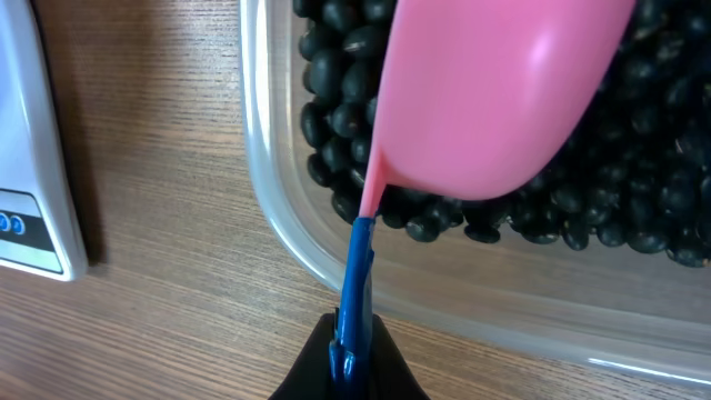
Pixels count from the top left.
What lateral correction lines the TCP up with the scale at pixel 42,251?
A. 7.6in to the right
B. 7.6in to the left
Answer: B
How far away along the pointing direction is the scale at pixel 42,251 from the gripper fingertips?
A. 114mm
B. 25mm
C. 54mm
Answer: A
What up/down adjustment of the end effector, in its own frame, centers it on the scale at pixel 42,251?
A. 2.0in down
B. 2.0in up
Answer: A
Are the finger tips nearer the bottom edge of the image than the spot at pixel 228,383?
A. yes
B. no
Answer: B
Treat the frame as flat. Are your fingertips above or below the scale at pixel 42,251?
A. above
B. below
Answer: B
